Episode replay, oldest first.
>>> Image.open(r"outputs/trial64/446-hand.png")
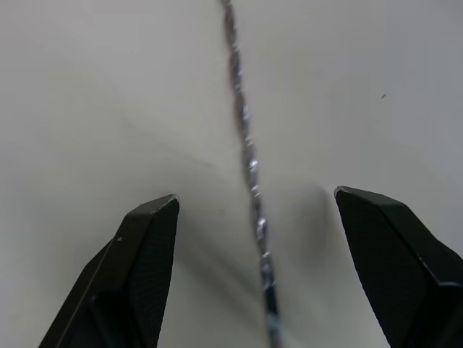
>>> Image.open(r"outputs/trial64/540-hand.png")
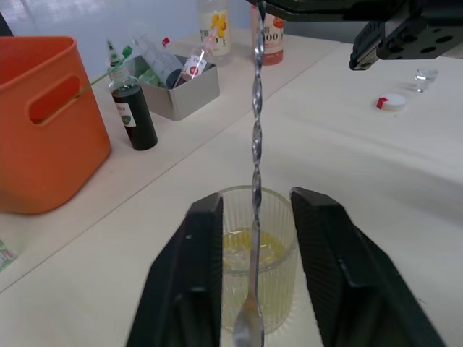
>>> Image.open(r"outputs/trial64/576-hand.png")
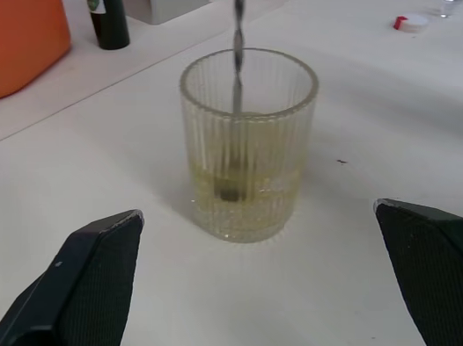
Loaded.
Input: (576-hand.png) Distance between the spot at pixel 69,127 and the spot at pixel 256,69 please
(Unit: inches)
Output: Around 7.2 inches.
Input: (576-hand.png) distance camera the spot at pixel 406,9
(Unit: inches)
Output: Close to 19.2 inches.
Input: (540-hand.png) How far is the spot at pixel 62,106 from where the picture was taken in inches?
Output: 11.9 inches.
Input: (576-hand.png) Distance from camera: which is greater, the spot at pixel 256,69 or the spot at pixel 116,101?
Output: The farther one is the spot at pixel 116,101.
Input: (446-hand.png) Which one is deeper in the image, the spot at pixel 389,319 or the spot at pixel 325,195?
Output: The spot at pixel 325,195 sits farther back.
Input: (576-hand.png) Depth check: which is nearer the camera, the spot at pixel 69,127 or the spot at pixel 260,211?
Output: The nearer one is the spot at pixel 260,211.
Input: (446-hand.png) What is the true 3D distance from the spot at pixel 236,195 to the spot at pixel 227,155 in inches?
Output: Close to 0.6 inches.
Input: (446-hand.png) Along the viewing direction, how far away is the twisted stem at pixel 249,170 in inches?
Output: Approximately 4.3 inches.
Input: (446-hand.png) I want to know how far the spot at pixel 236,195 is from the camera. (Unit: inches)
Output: 4.3 inches, roughly.
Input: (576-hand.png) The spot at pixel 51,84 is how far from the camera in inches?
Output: The depth is 13.8 inches.
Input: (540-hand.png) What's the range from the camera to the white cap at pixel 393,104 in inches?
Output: Maybe 15.9 inches.
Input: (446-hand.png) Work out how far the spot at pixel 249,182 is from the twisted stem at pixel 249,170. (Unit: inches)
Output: Close to 0.2 inches.
